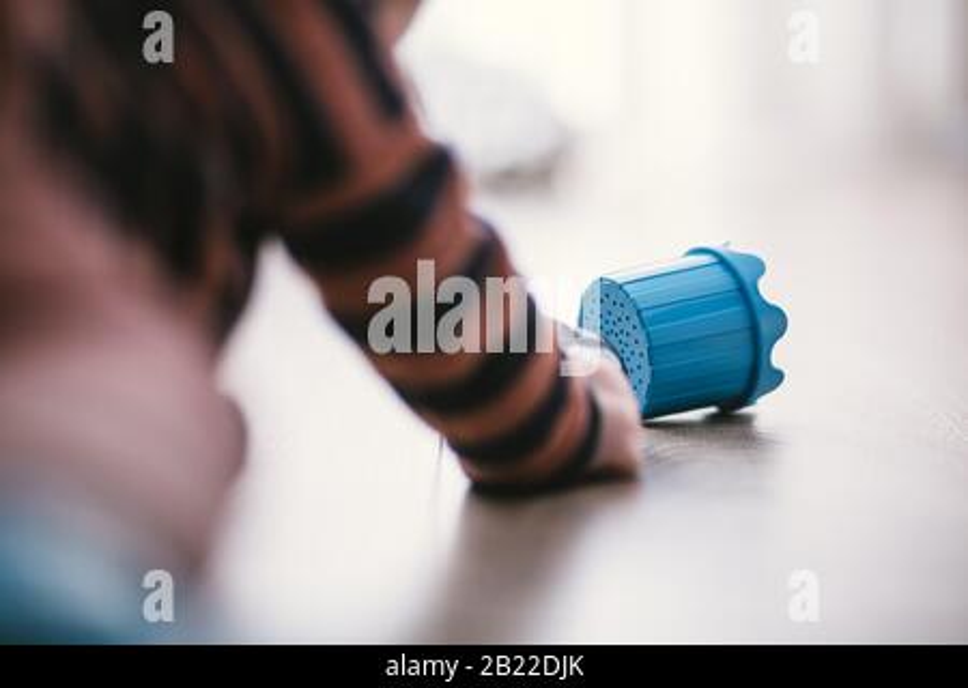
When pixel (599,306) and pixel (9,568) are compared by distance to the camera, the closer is pixel (9,568).
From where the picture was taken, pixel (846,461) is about 88 centimeters away.
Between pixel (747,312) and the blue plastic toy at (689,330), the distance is 3 centimeters.
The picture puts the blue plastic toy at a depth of 90 centimeters.
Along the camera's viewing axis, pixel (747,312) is 90 centimeters out.
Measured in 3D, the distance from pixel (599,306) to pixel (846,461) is 13 centimeters.
